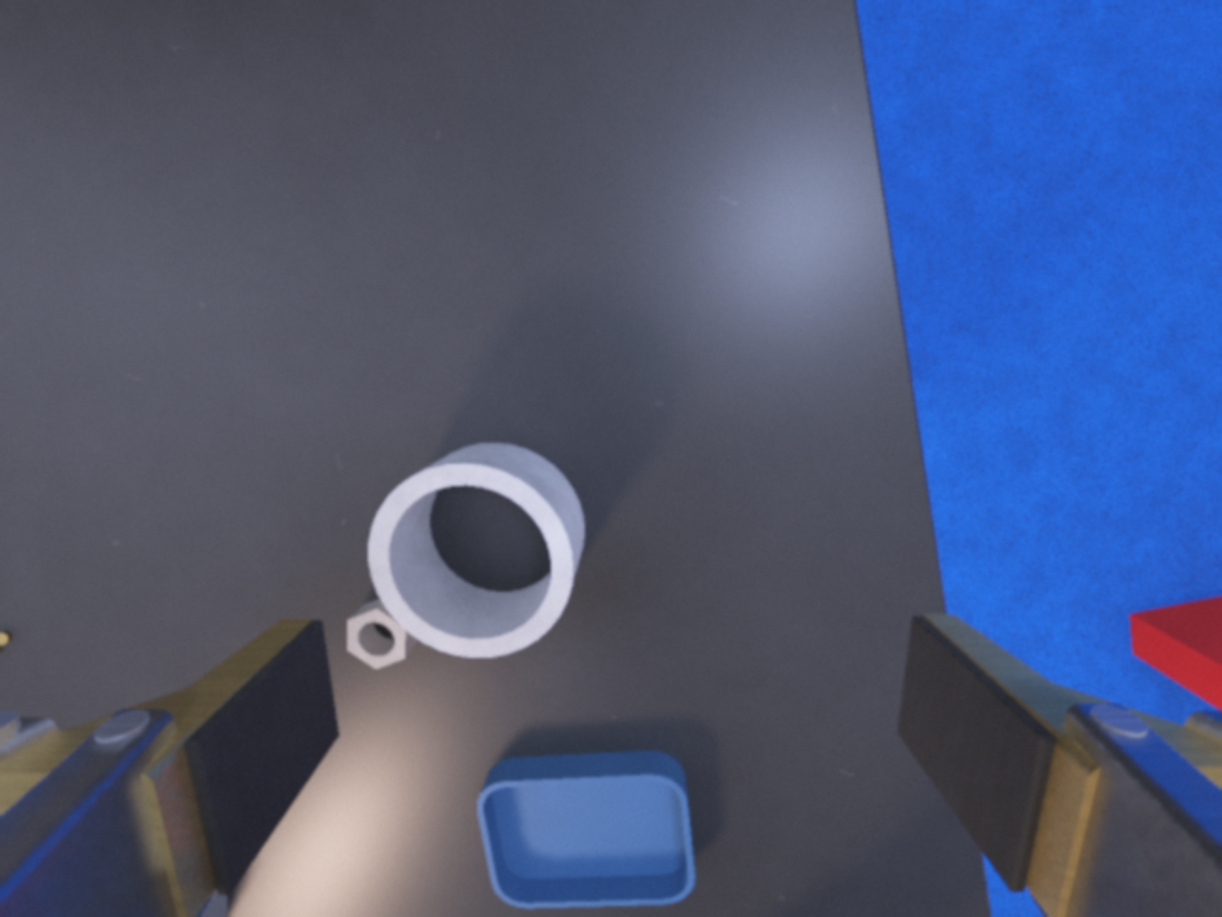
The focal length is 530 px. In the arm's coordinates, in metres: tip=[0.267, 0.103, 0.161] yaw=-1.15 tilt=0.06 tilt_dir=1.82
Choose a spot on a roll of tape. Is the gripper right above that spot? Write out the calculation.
Roll of tape: pixel (453, 598)
Where the gripper would land: (634, 448)
Error right in the image ≈ -0.096 m
Error up in the image ≈ -0.077 m
Image right, in the arm's axes = (cos(yaw), sin(yaw)) = (cos(-1.15), sin(-1.15)) = (0.408, -0.913)
Image up, in the arm's axes = (-sin(yaw), cos(yaw)) = (0.913, 0.408)
Move = error right × image right + error up × image up = -0.096 × (0.408, -0.913) + (-0.077) × (0.913, 0.408) = (-0.109, 0.056) m
New position = tip + move = (0.267, 0.103) + (-0.109, 0.056) = (0.158, 0.159) m
Distance to move = √((-0.109)² + 0.056²) = 0.123 m
Lined up (within 0.02 m)? 0.123 ≥ 0.02, so no
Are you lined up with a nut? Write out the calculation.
Nut: pixel (373, 640)
Where the gripper would land: (634, 448)
Error right in the image ≈ -0.149 m
Error up in the image ≈ -0.110 m
Image right, in the arm's axes = (cos(yaw), sin(yaw)) = (cos(-1.15), sin(-1.15)) = (0.408, -0.913)
Image up, in the arm's axes = (-sin(yaw), cos(yaw)) = (0.913, 0.408)
Move = error right × image right + error up × image up = -0.149 × (0.408, -0.913) + (-0.110) × (0.913, 0.408) = (-0.161, 0.091) m
New position = tip + move = (0.267, 0.103) + (-0.161, 0.091) = (0.106, 0.194) m
Distance to move = √((-0.161)² + 0.091²) = 0.185 m
Lined up (within 0.02 m)? 0.185 ≥ 0.02, so no
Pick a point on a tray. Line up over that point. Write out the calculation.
Tray: pixel (587, 830)
Where the gripper would land: (634, 448)
Error right in the image ≈ -0.030 m
Error up in the image ≈ -0.239 m
Image right, in the arm's axes = (cos(yaw), sin(yaw)) = (cos(-1.15), sin(-1.15)) = (0.408, -0.913)
Image up, in the arm's axes = (-sin(yaw), cos(yaw)) = (0.913, 0.408)
Move = error right × image right + error up × image up = -0.030 × (0.408, -0.913) + (-0.239) × (0.913, 0.408) = (-0.230, -0.070) m
New position = tip + move = (0.267, 0.103) + (-0.230, -0.070) = (0.037, 0.033) m
Distance to move = √((-0.230)² + (-0.070)²) = 0.240 m
Lined up already (within 0.02 m)? 0.240 ≥ 0.02, so no
